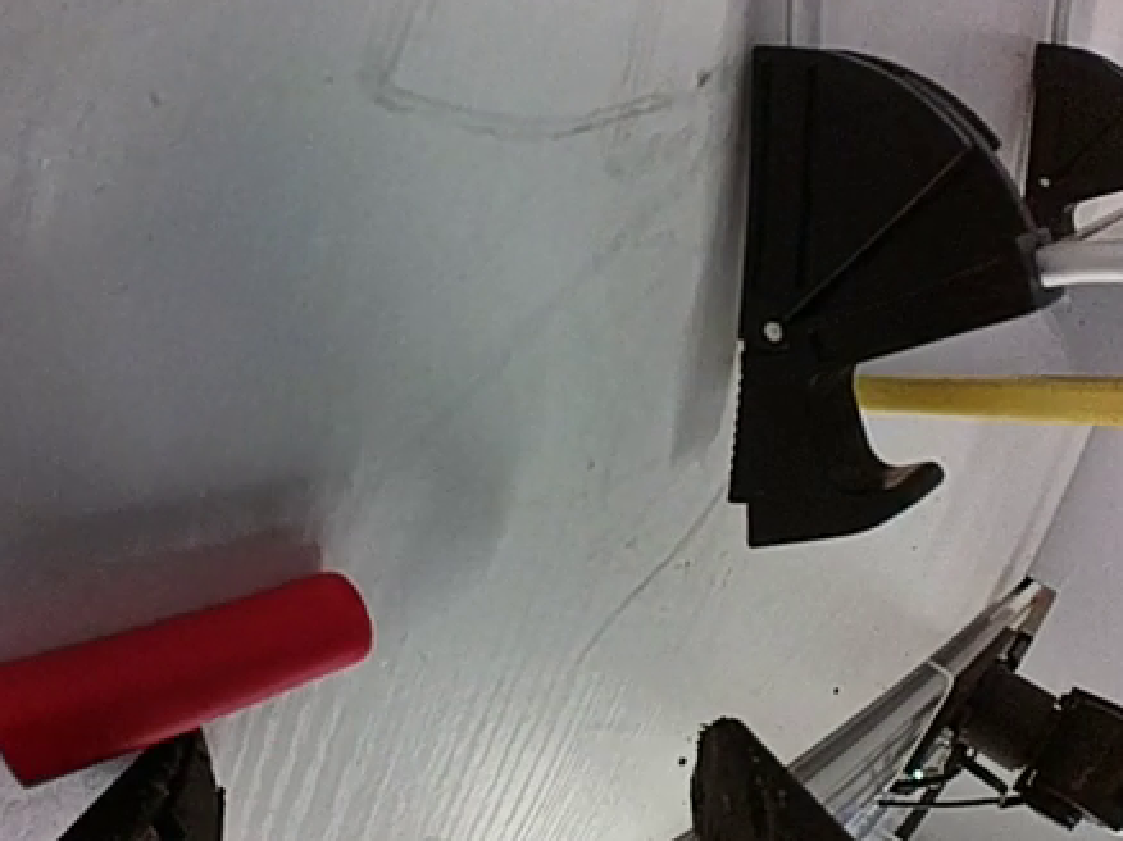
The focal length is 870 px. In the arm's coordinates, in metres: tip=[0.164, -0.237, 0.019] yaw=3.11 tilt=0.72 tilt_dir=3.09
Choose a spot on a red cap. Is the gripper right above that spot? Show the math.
Red cap: at (85, 703)
Going straight down, the gripper lands at: (364, 662)
Gap right in the image ≈ -0.036 m
Gap up in the image ≈ 0.023 m (as if seen from straight overhead; perspective puts the point's pixel below the landing spot)
Image right, in the arm's axes = (cos(yaw), sin(yaw)) = (cos(3.11), sin(3.11)) = (-1.000, 0.032)
Image up, in the arm's axes = (-sin(yaw), cos(yaw)) = (-0.032, -1.000)
Move = gap right × image right + gap up × image up = -0.036 × (-1.000, 0.032) + 0.023 × (-0.032, -1.000) = (0.035, -0.024) m
Goal = tip + move = (0.164, -0.237) + (0.035, -0.024) = (0.199, -0.261) m
Distance to move = √(0.035² + (-0.024)²) = 0.042 m
Lined up (within 0.02 m)? 0.042 ≥ 0.02, so no
